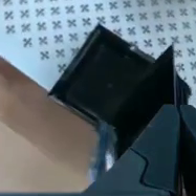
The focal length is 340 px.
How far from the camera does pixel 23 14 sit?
26.5 centimetres

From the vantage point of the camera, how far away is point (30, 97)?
10.22 inches

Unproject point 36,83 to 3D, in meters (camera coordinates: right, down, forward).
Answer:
(-0.044, -0.011, 0.260)

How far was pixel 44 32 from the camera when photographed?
0.863 feet

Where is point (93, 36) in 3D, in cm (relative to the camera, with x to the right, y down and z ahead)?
(-0.2, -4.5, 24.8)

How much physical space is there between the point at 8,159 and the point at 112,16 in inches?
5.07

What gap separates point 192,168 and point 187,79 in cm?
18.4

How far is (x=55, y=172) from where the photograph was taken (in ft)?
0.829

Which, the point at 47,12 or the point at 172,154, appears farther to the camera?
the point at 47,12

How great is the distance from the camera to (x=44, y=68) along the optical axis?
0.259m

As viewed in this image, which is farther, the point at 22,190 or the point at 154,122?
the point at 22,190

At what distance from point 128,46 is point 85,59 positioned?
0.032 m

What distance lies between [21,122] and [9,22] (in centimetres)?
7.4

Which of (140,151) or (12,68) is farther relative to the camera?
(12,68)

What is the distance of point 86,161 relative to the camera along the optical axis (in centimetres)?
25.4

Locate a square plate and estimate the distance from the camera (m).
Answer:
(108, 78), 0.249 m

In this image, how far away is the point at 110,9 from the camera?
0.267 metres

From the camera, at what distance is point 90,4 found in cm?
26.7
